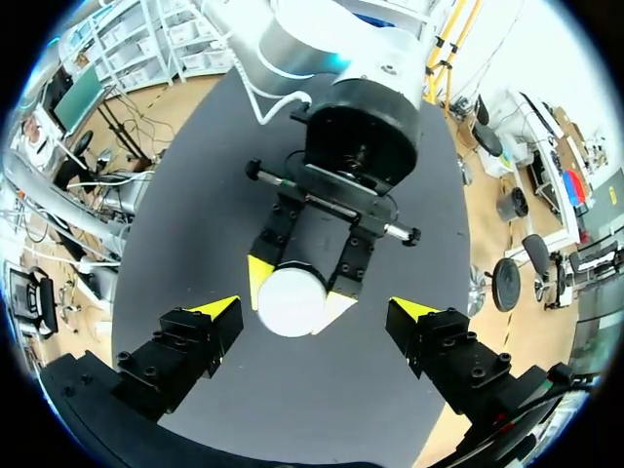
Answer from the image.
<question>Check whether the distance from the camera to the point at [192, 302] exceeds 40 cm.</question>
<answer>no</answer>
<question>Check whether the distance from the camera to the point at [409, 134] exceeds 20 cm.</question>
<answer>no</answer>
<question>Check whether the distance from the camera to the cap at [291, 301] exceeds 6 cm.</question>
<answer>yes</answer>
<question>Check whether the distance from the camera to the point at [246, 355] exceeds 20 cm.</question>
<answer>yes</answer>
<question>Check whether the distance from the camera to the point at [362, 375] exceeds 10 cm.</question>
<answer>yes</answer>
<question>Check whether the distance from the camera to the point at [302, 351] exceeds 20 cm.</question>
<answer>yes</answer>
